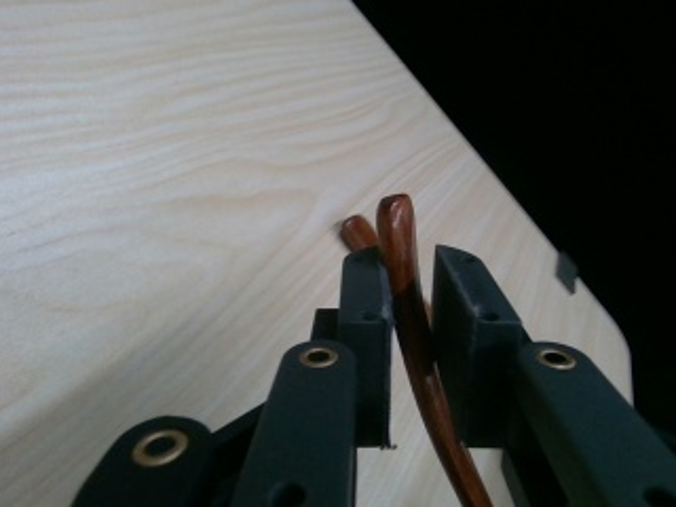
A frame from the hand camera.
the surface at <518, 307> camera depth ... 268 mm.
the surface at <480, 248> depth estimate ... 280 mm.
depth at the surface at <516, 336> ... 73 mm.
distance camera to the surface at <444, 176> ... 302 mm.
viewer distance to the surface at <503, 227> ... 320 mm.
the surface at <313, 119> farther than the surface at <501, 423> by ... 161 mm.
true distance the surface at <518, 307> to the surface at <444, 176> ... 98 mm.
